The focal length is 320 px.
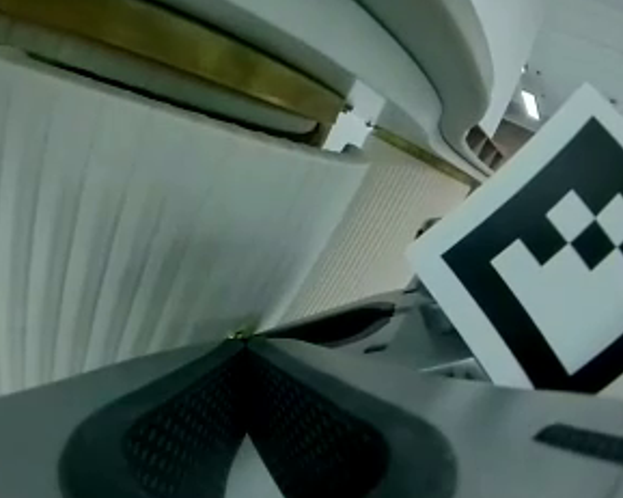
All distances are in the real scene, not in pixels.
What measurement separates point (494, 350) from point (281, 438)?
63 mm

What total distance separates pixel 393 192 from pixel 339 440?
70.2 cm

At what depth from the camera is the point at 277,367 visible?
9.3cm

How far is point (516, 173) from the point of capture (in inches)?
3.07

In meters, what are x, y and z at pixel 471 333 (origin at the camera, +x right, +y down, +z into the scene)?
(0.042, 0.023, 0.085)

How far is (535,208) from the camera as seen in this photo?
78 millimetres

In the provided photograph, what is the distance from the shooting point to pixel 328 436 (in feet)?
0.254

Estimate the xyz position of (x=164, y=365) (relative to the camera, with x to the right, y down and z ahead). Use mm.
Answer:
(-40, 35, 86)

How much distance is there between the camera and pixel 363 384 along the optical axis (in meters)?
0.082

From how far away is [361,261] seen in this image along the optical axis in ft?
2.660

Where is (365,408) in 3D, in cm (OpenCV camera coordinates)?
(1.3, 3.6, 7.3)

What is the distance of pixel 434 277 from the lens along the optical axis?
8.6 centimetres

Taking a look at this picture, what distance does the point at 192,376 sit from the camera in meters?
0.083

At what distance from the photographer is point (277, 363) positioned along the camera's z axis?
0.095 meters
